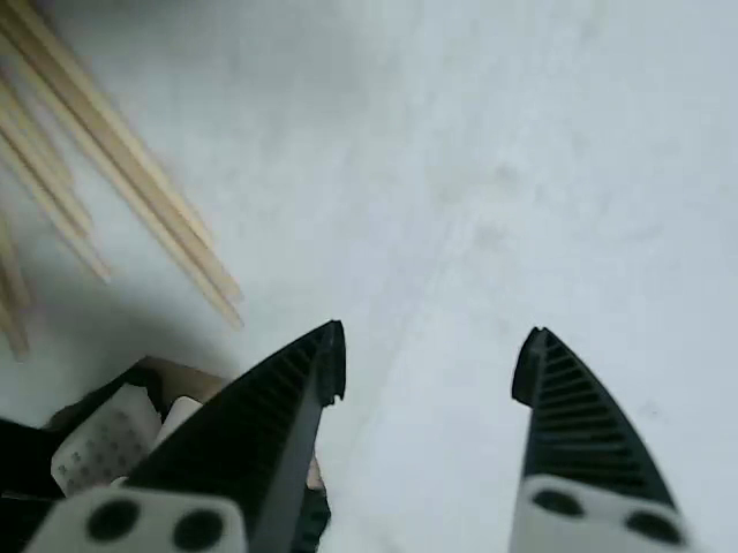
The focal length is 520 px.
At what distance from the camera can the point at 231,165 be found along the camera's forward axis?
0.635ft

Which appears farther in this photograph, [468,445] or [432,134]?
[468,445]

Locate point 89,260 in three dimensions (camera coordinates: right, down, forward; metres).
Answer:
(-0.116, -0.006, 0.208)

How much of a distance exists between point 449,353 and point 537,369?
11.7 centimetres

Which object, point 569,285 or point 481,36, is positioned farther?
point 569,285

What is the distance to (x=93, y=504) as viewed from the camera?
0.074 m

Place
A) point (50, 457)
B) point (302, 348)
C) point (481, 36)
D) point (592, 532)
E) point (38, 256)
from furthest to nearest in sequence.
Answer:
point (50, 457), point (38, 256), point (481, 36), point (302, 348), point (592, 532)

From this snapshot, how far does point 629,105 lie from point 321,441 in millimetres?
192

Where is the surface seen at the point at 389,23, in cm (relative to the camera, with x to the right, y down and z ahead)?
(0.3, -8.5, 17.5)

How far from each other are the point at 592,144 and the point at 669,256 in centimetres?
5.8

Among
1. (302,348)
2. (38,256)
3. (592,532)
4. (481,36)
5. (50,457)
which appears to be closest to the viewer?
(592,532)

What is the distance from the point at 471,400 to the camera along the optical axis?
0.238 m

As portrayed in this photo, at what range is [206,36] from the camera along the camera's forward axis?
0.176 m

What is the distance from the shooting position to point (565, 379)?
10.7 centimetres

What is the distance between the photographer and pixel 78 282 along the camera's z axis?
0.696 feet

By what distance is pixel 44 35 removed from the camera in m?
0.174

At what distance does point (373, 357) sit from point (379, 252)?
50 millimetres

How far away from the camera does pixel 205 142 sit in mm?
190

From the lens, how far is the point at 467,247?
0.208m

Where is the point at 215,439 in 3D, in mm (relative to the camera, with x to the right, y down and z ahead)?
(-29, 29, 93)

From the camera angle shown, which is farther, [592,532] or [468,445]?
[468,445]

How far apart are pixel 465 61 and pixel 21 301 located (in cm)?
19.9

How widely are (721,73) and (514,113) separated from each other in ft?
0.238
